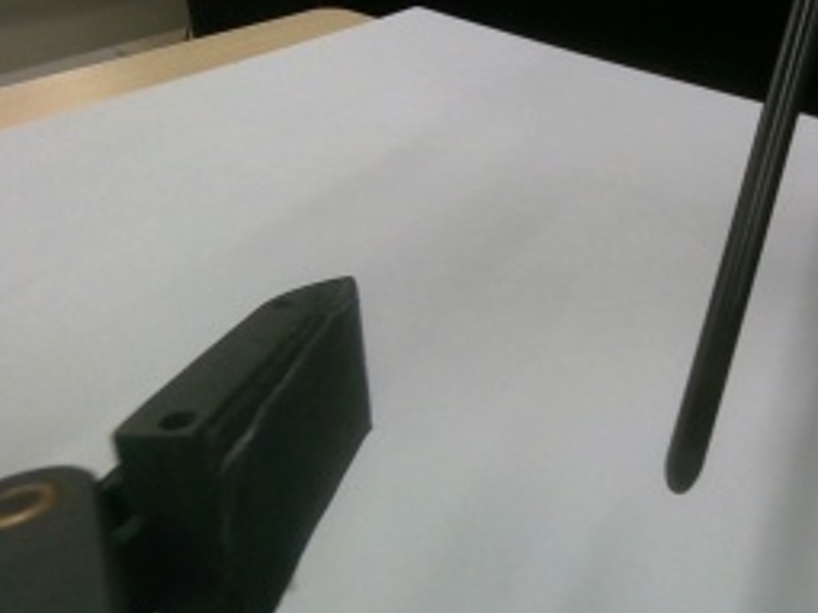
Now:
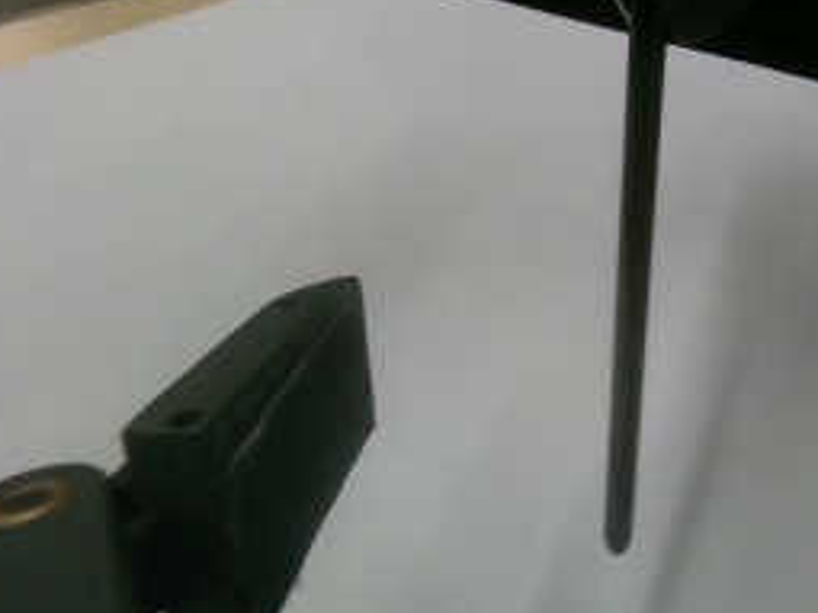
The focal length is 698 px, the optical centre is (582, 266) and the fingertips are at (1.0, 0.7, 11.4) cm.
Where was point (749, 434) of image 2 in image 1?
[772, 442]
